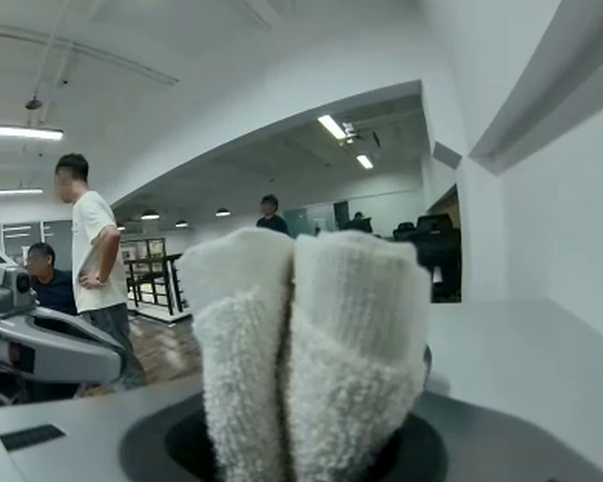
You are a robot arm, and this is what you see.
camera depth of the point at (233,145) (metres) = 2.348
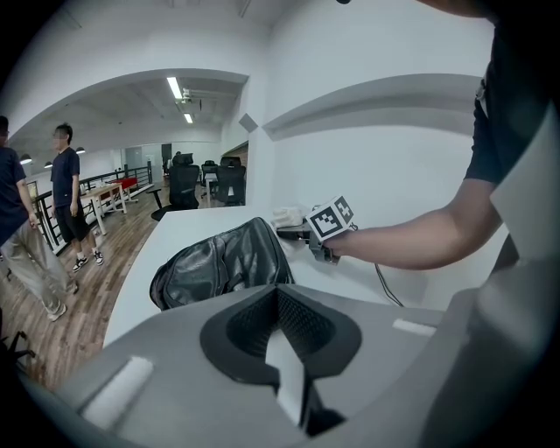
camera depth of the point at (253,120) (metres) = 1.233
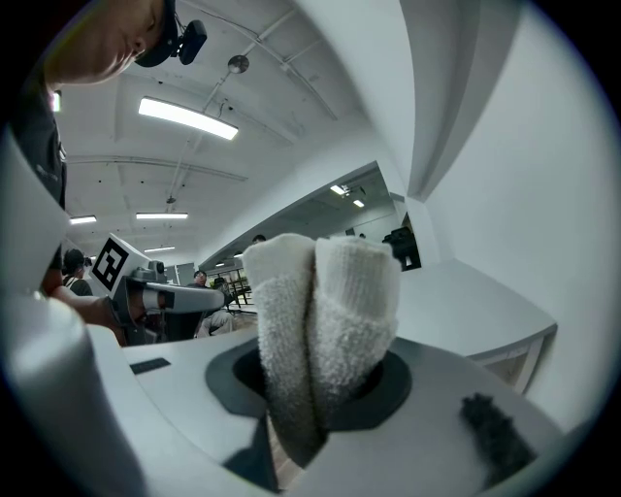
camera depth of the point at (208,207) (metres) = 4.189
